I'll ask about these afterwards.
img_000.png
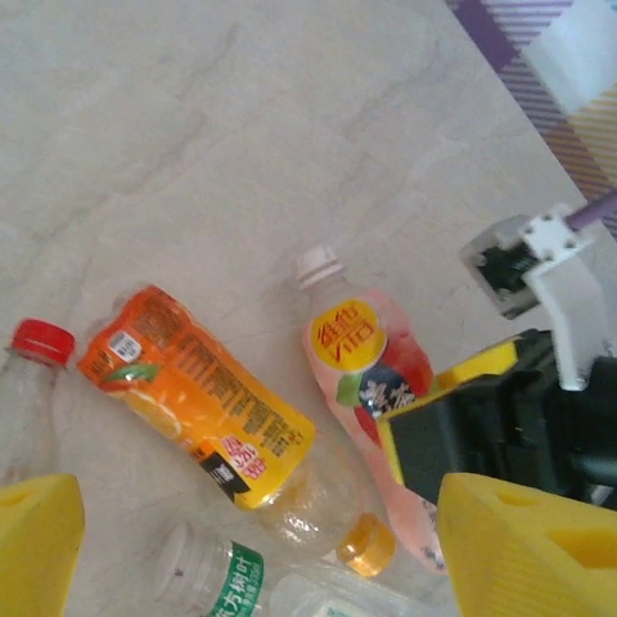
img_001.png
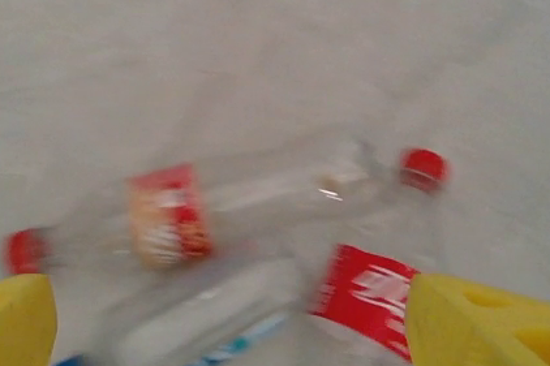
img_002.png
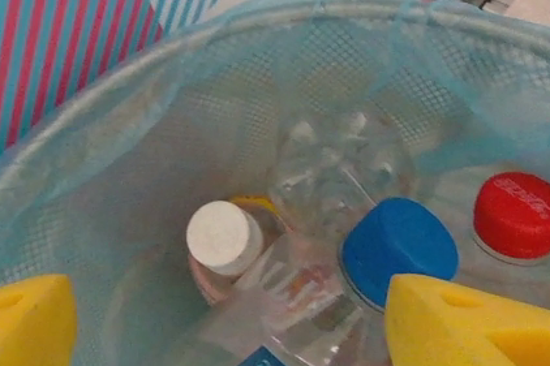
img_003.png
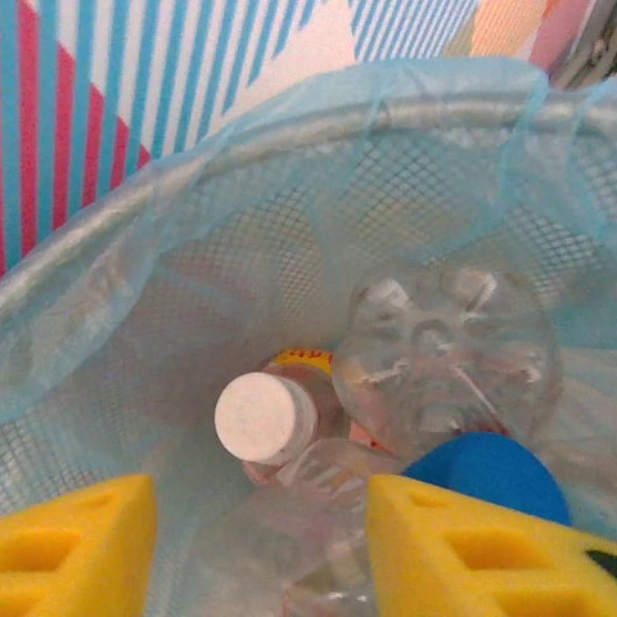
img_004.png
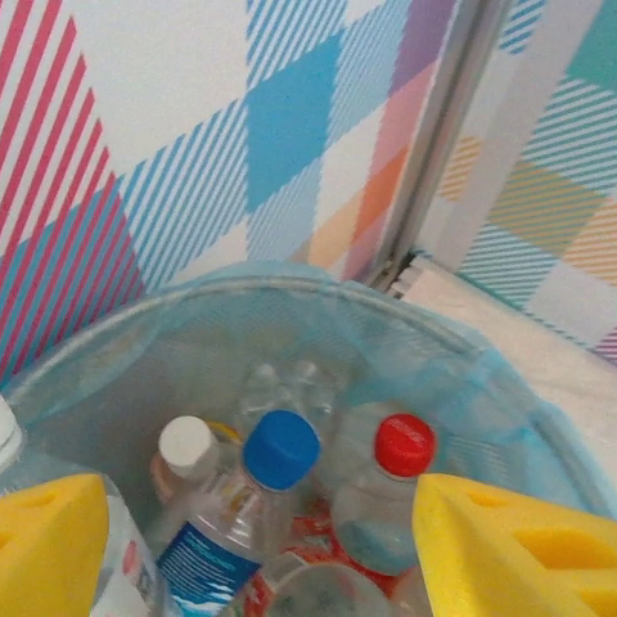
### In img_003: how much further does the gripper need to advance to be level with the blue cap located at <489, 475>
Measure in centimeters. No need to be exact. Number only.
1

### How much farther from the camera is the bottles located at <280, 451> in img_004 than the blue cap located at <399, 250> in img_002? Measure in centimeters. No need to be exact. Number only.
7

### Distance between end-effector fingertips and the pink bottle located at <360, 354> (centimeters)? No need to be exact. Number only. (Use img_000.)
20

